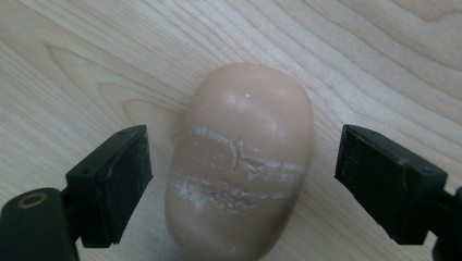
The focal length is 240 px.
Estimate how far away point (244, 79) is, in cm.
8.1
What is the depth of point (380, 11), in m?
0.11
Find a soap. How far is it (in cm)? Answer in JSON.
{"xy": [240, 165], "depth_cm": 7.7}
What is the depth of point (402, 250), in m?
0.12
